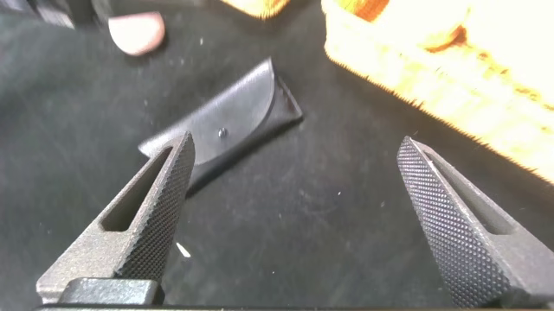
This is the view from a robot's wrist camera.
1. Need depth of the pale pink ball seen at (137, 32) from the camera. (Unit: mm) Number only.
358
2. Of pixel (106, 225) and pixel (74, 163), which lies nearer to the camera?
pixel (106, 225)
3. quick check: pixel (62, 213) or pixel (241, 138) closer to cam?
pixel (241, 138)
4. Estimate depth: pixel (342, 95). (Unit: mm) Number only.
307
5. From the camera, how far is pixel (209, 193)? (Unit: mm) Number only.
298
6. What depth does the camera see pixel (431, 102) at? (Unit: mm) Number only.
266
